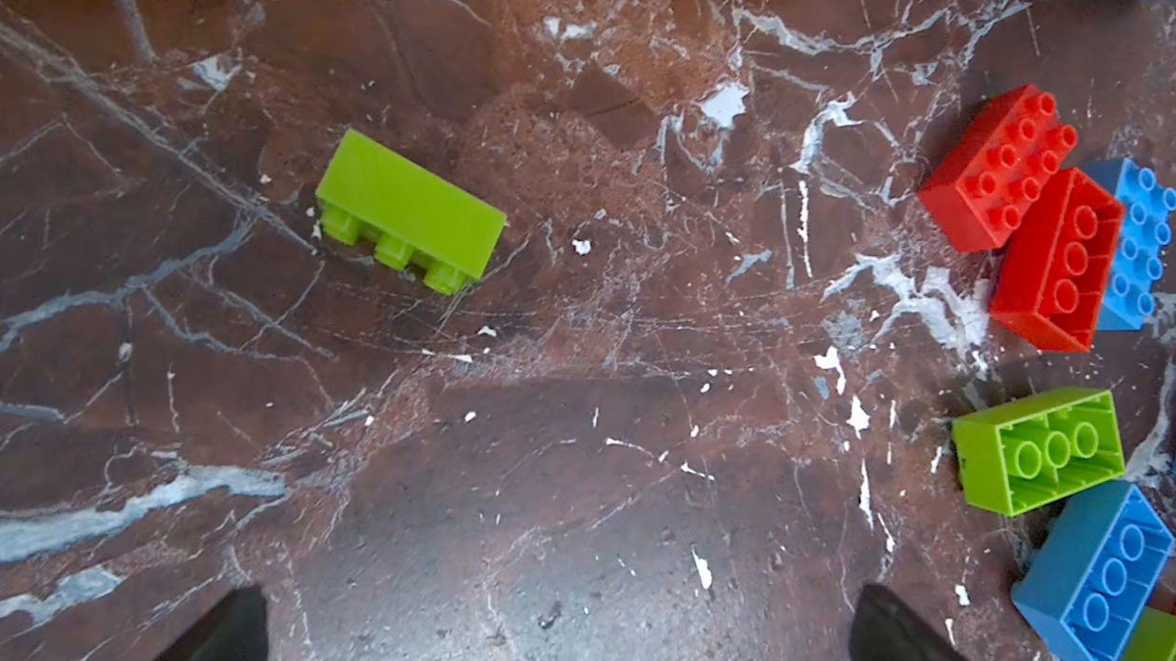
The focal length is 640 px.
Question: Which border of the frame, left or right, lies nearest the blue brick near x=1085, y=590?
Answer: Right

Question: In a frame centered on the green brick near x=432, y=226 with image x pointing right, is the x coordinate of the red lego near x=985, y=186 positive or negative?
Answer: Positive

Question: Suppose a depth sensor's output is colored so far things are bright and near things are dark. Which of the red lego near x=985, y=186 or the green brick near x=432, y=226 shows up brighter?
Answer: The red lego

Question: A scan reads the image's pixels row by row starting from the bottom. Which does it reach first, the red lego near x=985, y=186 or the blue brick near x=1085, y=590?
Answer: The blue brick

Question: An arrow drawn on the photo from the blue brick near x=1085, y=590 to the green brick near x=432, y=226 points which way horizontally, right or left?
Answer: Left

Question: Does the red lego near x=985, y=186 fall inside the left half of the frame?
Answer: No

